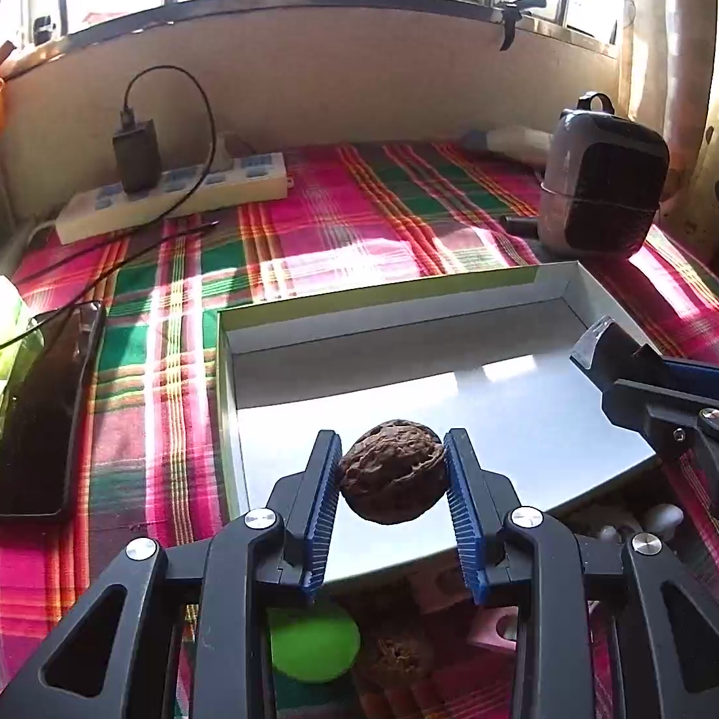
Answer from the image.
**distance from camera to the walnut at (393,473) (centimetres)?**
In camera coordinates, the walnut at (393,473) has a depth of 10.2 cm.

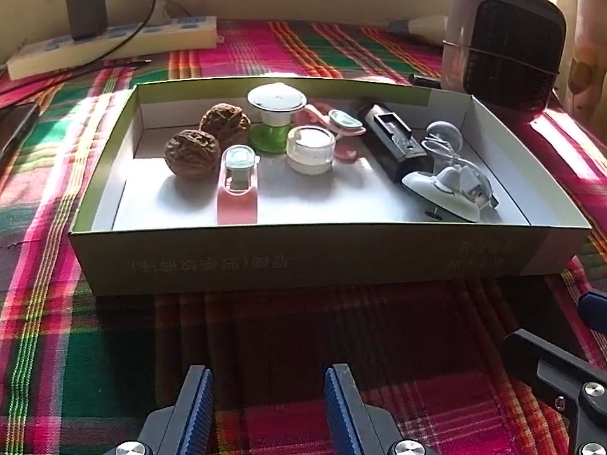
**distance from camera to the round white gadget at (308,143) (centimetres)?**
In camera coordinates, the round white gadget at (308,143) has a depth of 20.6 cm.

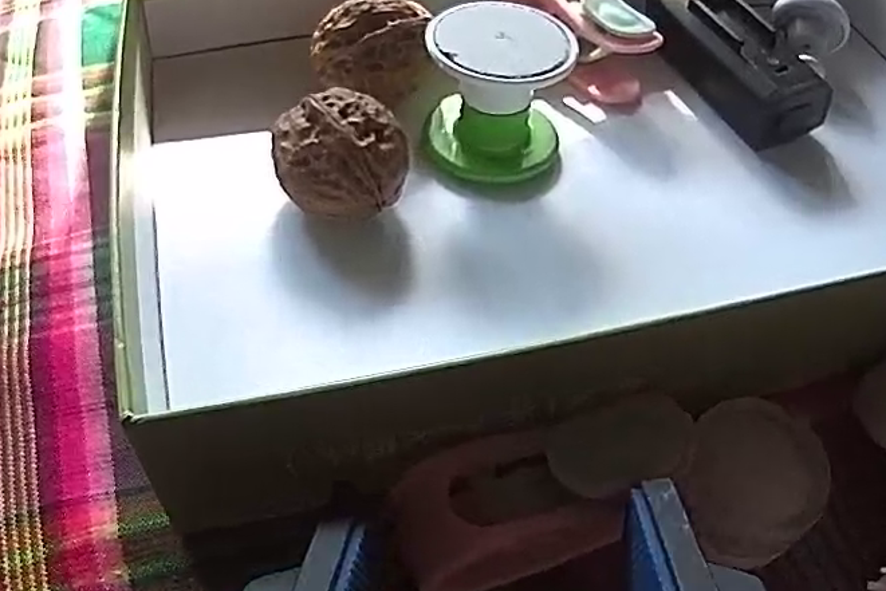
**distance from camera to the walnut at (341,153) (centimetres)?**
In camera coordinates, the walnut at (341,153) has a depth of 16.4 cm.

